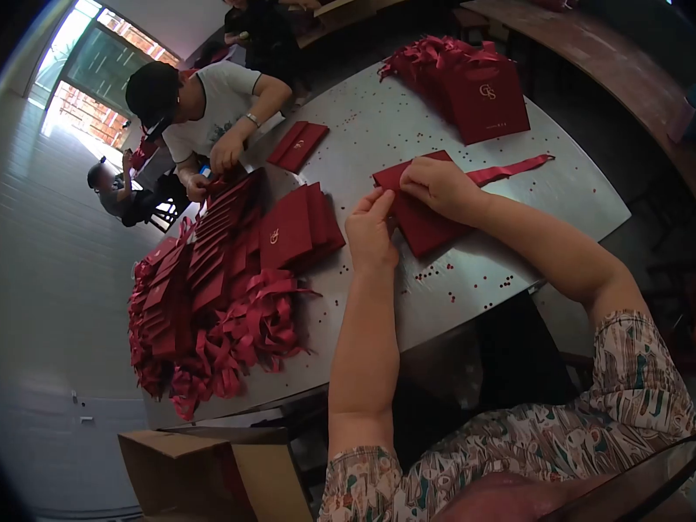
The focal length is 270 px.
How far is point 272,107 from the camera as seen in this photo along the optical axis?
0.641m

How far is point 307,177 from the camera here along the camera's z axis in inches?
22.57

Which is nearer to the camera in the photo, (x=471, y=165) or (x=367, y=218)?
(x=367, y=218)

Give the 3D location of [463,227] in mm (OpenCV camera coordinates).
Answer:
(176, -53, 384)

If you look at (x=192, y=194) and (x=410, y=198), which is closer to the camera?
(x=410, y=198)

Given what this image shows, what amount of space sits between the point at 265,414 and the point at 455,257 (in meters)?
1.392

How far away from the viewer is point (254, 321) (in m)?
0.444

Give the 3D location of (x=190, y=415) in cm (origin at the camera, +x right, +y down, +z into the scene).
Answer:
(-43.8, 40.6, 54.5)

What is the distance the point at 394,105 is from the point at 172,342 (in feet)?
2.373

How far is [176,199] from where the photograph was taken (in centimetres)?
195.2

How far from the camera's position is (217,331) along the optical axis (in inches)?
19.64

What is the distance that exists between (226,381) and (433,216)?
0.519 m

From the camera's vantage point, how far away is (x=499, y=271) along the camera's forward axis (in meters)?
0.341

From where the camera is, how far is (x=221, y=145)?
1.965ft

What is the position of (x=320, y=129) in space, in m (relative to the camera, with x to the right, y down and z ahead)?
(-0.070, -0.316, 0.587)

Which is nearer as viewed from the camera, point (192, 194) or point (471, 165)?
point (471, 165)

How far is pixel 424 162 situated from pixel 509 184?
0.538 ft

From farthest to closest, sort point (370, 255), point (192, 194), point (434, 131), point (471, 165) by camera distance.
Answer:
point (192, 194), point (434, 131), point (471, 165), point (370, 255)

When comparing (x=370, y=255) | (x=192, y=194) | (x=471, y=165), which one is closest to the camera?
(x=370, y=255)

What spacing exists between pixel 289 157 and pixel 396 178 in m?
0.350

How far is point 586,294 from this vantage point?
23.3cm

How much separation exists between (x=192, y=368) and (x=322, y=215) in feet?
1.547

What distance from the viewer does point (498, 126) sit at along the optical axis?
1.245ft
